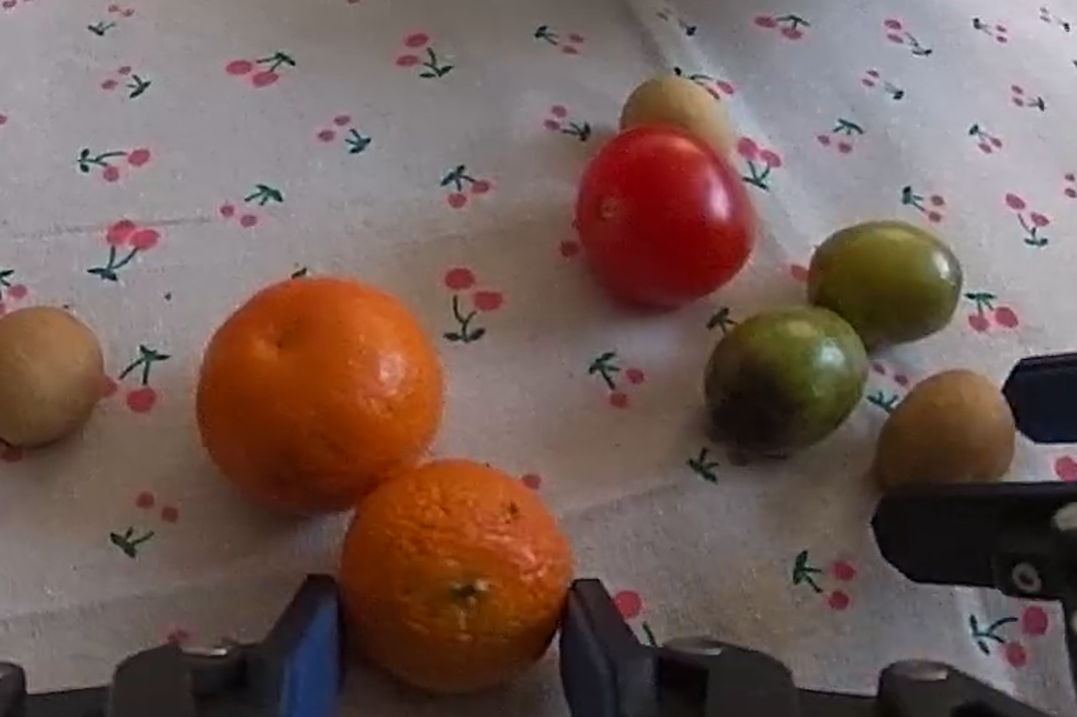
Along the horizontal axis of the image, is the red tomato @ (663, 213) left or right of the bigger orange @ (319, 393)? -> right
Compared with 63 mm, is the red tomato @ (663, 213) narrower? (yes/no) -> yes
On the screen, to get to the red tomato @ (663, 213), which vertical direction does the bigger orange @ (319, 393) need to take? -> up
